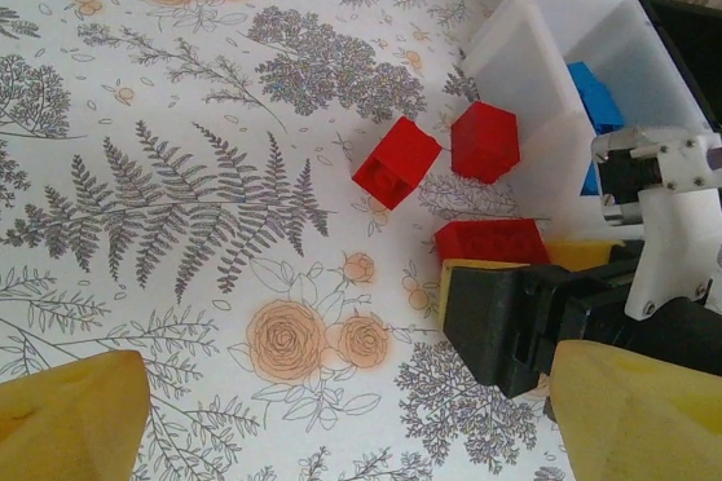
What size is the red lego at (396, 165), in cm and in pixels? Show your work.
Actual size ≈ 4.8 cm
Opposite edges: (373, 194), (424, 132)
Apparent size = √((424 − 373)² + (194 − 132)²) = 80 px
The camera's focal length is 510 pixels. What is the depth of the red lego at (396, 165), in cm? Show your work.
Distance from the camera = focal length × actual size ÷ apparent size = 510 × 4.8 ÷ 80 = 30.6 cm
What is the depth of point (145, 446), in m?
0.208
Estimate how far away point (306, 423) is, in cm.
23.4
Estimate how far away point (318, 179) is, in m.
0.298
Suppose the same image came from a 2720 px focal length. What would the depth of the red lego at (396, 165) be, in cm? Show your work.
Distance from the camera = focal length × actual size ÷ apparent size = 2720 × 4.8 ÷ 80 = 163.2 cm
